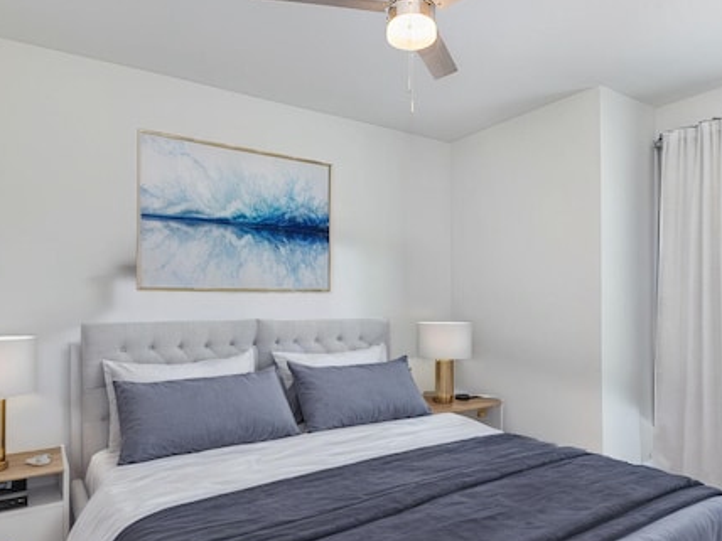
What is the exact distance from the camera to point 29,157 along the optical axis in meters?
2.90

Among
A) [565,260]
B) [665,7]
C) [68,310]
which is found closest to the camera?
[665,7]

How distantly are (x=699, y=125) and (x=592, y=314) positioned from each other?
1368 millimetres

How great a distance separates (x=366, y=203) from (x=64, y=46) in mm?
2065

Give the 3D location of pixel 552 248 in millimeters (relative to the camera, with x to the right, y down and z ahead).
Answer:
(1306, -144, 3586)

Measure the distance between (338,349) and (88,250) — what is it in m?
1.64

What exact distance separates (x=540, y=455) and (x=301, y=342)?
1.77m

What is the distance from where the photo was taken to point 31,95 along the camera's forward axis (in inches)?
115

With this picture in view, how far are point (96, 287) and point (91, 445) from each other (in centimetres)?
85

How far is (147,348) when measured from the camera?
3027mm

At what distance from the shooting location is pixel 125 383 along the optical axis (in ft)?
8.53

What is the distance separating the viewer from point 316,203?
3787 mm

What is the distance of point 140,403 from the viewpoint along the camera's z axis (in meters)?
2.49

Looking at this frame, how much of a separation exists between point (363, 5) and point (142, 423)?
6.42ft

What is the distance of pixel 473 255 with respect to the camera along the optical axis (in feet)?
13.9

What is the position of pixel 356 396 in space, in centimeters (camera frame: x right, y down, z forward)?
(-2, 72, 299)

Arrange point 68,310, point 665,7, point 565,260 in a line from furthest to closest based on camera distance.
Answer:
point 565,260 > point 68,310 > point 665,7

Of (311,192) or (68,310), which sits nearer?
(68,310)

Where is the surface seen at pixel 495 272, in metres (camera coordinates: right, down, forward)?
(1.03, 0.02, 4.02)

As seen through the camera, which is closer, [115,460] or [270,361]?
[115,460]

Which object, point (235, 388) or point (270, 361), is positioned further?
point (270, 361)

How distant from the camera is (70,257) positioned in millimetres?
2951

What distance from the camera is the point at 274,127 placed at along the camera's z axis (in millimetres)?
3662
